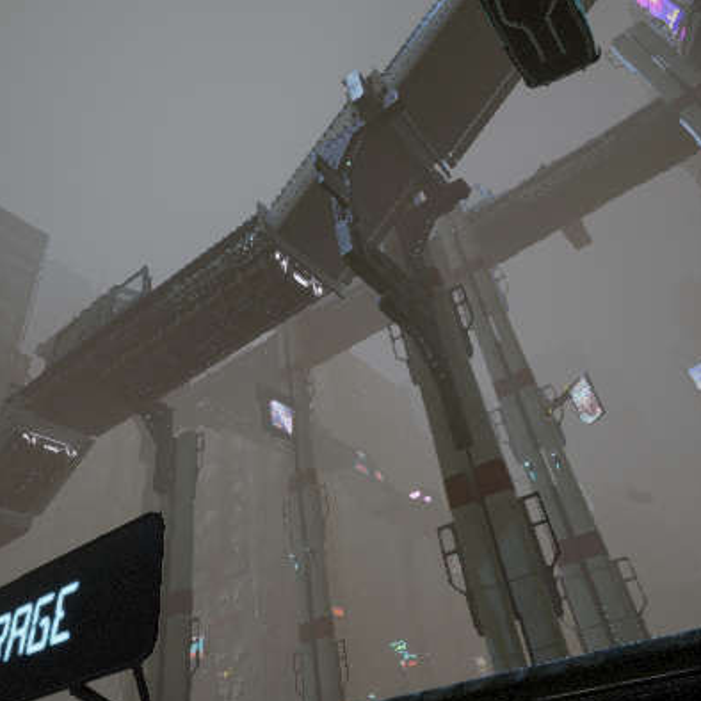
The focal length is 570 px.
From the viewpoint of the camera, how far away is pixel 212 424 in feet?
183

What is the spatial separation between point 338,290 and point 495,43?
1246 centimetres

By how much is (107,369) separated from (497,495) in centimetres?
1925

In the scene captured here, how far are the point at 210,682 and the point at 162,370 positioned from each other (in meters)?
47.6

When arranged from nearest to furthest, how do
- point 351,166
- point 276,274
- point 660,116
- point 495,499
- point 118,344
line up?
point 495,499, point 351,166, point 276,274, point 118,344, point 660,116

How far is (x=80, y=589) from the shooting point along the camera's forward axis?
892 cm

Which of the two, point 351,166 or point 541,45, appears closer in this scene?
point 541,45

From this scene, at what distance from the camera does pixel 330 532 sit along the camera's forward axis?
77.0 m

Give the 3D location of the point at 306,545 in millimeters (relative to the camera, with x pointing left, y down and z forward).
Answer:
(2821, 12051, 35927)

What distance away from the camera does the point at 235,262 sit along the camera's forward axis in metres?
24.0

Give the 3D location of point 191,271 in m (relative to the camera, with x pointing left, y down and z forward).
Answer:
(7.17, -3.57, 24.96)

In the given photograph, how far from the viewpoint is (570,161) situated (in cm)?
3820

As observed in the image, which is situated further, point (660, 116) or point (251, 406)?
point (251, 406)

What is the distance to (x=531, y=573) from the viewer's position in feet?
56.0

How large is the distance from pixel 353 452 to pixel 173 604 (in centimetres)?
4298

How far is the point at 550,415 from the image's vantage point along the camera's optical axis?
30.4 meters

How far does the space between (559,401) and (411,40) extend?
18.5 meters

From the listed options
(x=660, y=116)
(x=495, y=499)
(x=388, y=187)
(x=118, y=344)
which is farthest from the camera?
(x=660, y=116)

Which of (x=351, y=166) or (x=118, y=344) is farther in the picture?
(x=118, y=344)

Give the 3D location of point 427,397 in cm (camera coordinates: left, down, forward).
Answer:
(-286, 174, 2180)

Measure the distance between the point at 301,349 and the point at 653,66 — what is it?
30044 millimetres

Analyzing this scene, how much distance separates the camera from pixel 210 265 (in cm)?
2449

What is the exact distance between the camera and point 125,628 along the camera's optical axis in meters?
7.93
